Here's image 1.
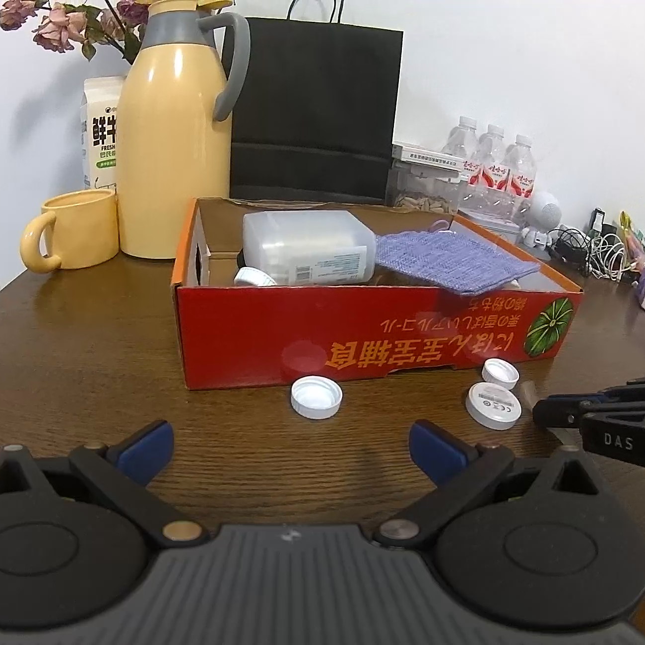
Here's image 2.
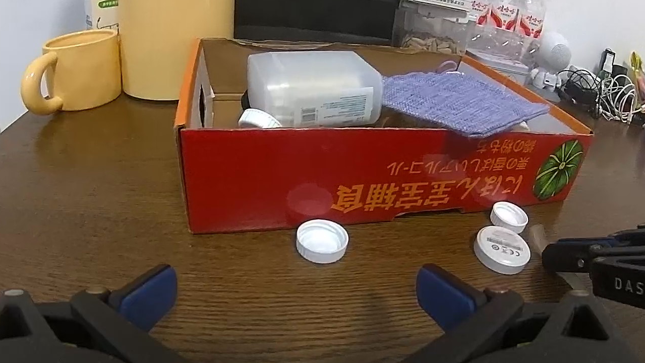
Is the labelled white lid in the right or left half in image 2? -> right
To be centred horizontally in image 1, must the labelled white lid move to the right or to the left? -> left
